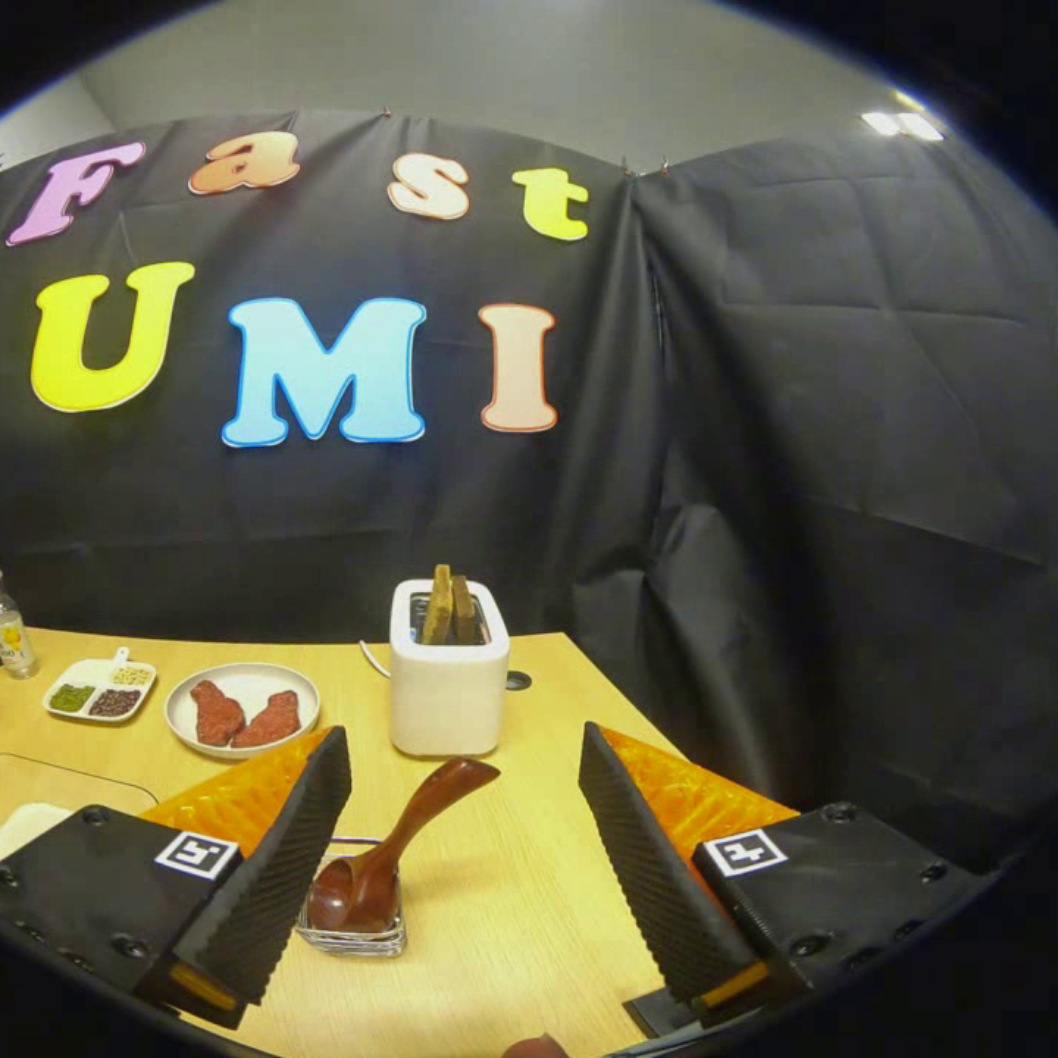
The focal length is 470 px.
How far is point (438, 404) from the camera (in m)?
0.852
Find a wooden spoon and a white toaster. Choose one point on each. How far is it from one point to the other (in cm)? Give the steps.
Wooden spoon: pixel (438, 792), depth ≈ 23.0 cm
White toaster: pixel (447, 685), depth ≈ 44.4 cm
Gap across the image ≈ 0.3 cm
Depth gap = 44.4 − 23.0 = 21.4 cm
Distance = √(gap across the image² + depth gap²) = √(0.3² + 21.4²) = 21.4 cm
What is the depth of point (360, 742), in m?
0.500
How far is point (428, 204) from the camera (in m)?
0.751
